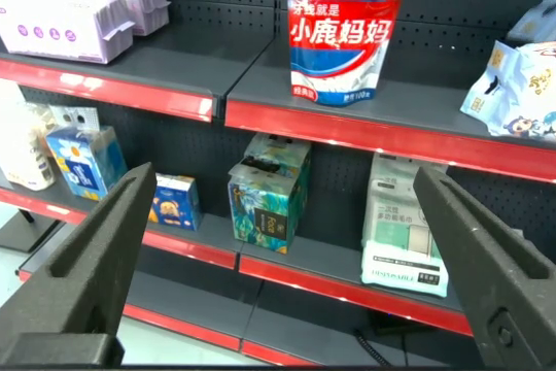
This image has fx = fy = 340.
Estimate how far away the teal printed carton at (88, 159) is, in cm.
79.5
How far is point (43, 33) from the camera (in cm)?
55.4
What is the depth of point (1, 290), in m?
1.107
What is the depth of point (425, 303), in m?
0.676
